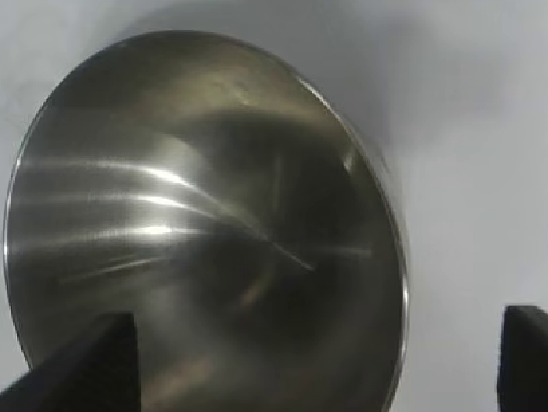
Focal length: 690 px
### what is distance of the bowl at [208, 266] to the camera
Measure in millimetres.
377 mm.

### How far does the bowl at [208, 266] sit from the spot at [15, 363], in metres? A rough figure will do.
About 0.17 m.

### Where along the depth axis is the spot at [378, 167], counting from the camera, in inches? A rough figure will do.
I'd estimate 11 in.

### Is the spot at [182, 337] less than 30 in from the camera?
yes

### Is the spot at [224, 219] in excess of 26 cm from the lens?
yes

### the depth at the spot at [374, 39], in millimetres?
Depth: 347 mm.

